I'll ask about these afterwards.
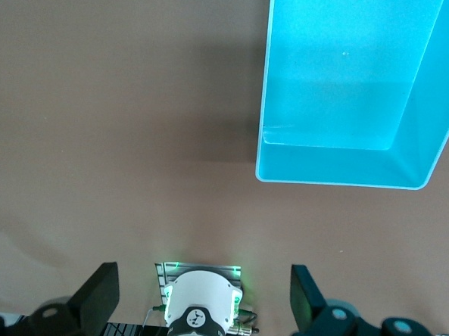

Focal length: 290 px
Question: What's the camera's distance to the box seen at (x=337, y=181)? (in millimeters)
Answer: 412 millimetres

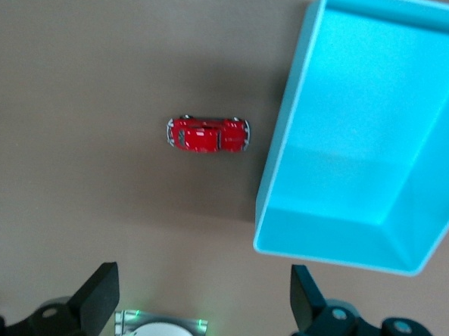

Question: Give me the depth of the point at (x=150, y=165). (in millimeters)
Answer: 452 millimetres

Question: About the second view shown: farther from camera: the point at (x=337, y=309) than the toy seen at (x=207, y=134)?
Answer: no

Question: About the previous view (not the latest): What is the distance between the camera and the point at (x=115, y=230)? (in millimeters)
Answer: 627 millimetres

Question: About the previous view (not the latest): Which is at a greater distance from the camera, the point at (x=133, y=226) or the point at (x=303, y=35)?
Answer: the point at (x=133, y=226)

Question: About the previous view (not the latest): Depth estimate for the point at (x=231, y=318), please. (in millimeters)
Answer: 650 millimetres

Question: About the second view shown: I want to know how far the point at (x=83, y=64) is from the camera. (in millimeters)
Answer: 386 millimetres

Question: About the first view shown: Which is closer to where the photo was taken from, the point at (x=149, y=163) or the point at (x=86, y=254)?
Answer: the point at (x=149, y=163)

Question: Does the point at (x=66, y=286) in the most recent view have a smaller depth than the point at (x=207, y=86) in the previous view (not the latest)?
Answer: no

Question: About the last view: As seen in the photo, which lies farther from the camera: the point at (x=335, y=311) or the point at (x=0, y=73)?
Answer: the point at (x=0, y=73)

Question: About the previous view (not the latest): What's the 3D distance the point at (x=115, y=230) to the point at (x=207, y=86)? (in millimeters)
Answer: 375 millimetres

